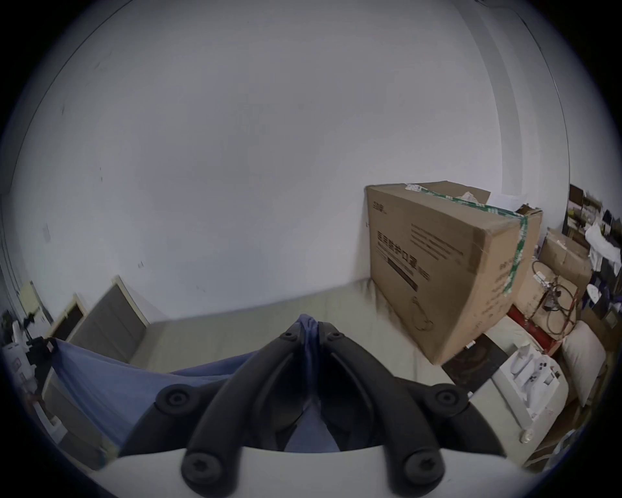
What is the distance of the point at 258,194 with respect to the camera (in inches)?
29.19

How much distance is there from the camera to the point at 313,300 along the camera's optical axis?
920 millimetres

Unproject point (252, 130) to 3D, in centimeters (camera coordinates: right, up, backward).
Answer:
(-23.7, 48.2, -62.4)

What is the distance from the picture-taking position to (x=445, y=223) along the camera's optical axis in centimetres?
38.1

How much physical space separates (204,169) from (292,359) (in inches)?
32.46

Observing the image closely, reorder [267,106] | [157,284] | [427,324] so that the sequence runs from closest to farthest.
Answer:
[427,324] → [267,106] → [157,284]

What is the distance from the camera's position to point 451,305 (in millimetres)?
396

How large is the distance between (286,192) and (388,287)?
24.71 inches

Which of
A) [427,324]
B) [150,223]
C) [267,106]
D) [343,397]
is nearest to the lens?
[343,397]

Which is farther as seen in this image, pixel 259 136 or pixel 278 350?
pixel 259 136

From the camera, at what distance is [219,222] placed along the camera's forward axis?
75.6 cm

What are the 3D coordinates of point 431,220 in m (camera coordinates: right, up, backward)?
(0.331, 0.080, -0.433)

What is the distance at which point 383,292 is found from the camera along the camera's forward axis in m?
0.869

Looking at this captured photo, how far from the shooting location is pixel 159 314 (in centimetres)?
88.0

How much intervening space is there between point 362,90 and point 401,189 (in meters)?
0.492

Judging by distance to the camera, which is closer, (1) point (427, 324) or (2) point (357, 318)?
(1) point (427, 324)

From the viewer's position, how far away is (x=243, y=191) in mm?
724

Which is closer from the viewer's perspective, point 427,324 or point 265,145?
point 427,324

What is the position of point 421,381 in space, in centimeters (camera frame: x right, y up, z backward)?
(36.4, -43.5, -43.3)

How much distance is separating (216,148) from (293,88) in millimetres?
409

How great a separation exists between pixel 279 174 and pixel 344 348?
754 mm

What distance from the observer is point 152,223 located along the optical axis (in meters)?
0.681

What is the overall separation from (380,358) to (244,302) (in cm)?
73.4
